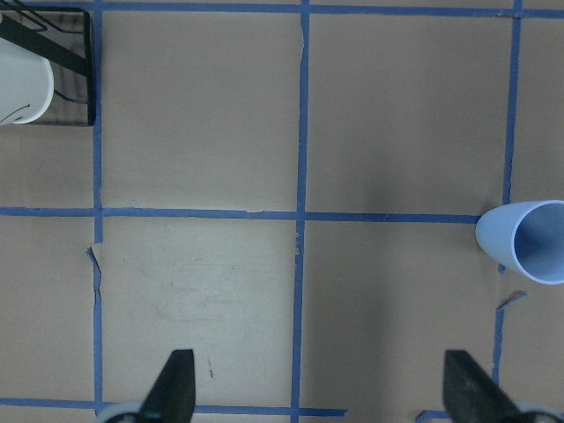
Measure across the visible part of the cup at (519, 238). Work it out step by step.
Real span ≈ 6.9 cm
Edges: (519, 203), (519, 272)
Span in pixels = 272 - 203 = 69 px
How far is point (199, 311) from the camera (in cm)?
49.0
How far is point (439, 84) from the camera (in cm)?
47.2
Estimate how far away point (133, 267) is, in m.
0.487
